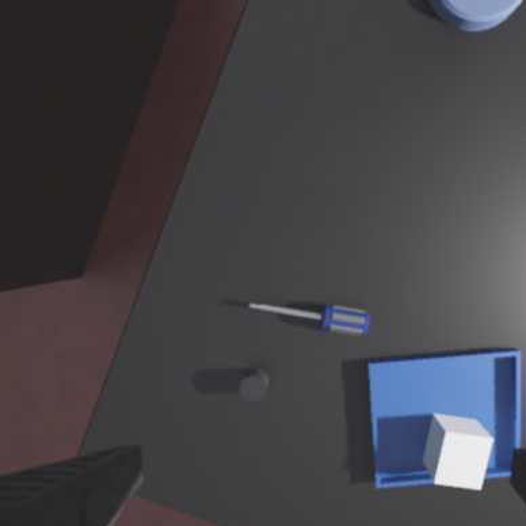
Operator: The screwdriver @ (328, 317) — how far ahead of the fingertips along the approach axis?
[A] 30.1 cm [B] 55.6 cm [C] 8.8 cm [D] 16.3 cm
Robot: A
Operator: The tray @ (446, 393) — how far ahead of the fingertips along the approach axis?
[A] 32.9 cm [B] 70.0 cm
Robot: A
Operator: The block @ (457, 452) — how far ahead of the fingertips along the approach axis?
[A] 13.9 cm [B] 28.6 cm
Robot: B
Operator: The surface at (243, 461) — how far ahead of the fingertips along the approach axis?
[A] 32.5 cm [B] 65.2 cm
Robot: A
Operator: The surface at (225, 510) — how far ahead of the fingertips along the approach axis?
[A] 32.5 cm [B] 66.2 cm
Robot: A
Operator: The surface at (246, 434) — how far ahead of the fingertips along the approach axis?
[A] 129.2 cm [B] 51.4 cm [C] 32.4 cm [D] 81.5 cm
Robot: C
